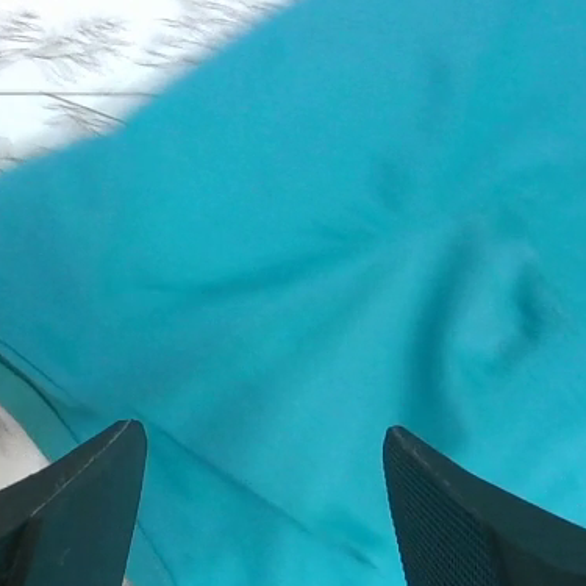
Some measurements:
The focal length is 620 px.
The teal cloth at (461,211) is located 5.5 inches from the end effector's fingertips.
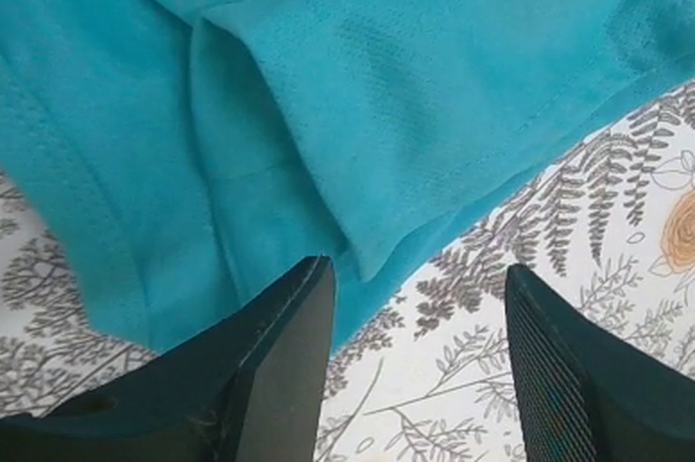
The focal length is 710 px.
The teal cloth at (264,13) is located 2.5 inches from the end effector's fingertips.
